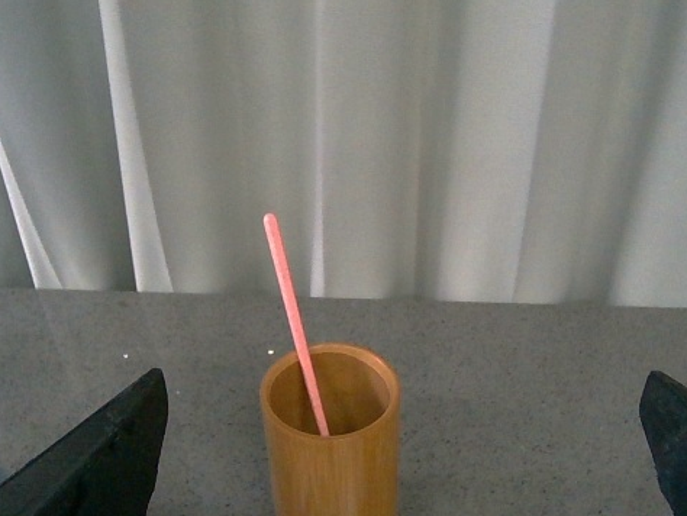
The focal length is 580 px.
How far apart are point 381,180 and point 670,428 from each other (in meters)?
0.504

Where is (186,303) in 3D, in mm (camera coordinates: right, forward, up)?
(-176, 647, -51)

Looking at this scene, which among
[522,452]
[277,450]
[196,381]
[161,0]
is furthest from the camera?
[196,381]

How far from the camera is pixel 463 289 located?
25.62 inches

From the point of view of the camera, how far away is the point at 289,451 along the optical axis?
0.317m

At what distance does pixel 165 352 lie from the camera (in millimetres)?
573

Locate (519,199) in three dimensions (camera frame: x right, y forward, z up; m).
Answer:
(0.176, 0.574, 0.059)

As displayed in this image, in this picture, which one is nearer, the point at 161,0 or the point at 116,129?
the point at 161,0

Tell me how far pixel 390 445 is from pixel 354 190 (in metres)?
0.311

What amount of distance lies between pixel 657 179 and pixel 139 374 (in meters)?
0.540

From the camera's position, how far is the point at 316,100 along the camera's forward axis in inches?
21.14

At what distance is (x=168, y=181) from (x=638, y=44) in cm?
46.2

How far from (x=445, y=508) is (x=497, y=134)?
13.14 inches

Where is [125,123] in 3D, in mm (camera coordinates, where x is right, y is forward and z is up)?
(-206, 543, 127)

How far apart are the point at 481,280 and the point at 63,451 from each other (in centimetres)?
59.3

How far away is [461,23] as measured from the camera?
1.670ft

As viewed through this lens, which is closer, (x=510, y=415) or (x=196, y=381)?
(x=510, y=415)

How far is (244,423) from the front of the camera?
489 millimetres

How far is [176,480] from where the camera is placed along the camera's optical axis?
439 mm

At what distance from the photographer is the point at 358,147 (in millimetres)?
560

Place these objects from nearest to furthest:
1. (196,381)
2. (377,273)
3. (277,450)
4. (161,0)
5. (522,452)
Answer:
(277,450)
(522,452)
(161,0)
(196,381)
(377,273)

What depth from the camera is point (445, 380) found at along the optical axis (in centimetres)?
53.6

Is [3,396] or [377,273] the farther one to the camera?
[377,273]
